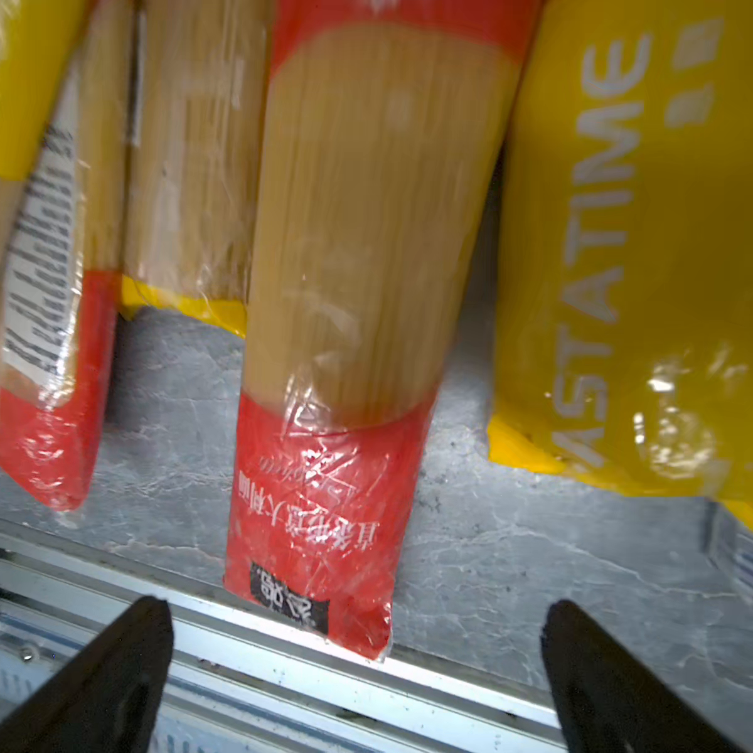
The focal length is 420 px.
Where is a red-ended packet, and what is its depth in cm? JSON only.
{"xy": [393, 76], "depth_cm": 11.4}
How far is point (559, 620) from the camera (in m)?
0.091
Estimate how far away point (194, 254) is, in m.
0.154
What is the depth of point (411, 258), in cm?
12.8
